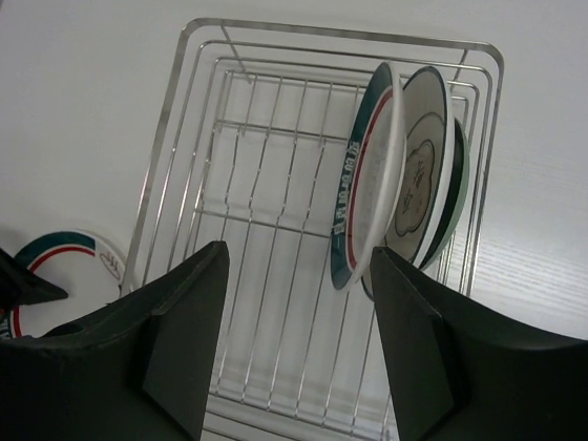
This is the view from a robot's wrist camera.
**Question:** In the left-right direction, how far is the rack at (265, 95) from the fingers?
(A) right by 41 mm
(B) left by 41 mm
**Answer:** (B)

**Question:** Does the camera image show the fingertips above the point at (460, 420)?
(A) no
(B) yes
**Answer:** (B)

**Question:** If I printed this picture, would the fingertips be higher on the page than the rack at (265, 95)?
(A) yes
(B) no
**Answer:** (B)

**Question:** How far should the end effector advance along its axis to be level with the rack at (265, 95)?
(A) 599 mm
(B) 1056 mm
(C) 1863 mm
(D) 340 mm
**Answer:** (D)

